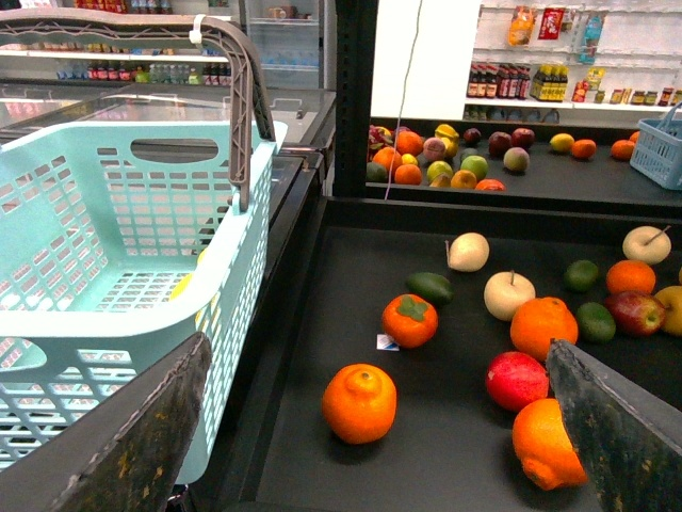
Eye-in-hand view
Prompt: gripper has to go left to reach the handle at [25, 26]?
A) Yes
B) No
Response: A

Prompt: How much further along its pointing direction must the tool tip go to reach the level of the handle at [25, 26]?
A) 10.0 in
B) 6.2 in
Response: A

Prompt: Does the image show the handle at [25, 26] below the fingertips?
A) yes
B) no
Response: B

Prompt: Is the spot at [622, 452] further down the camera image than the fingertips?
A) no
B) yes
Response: B

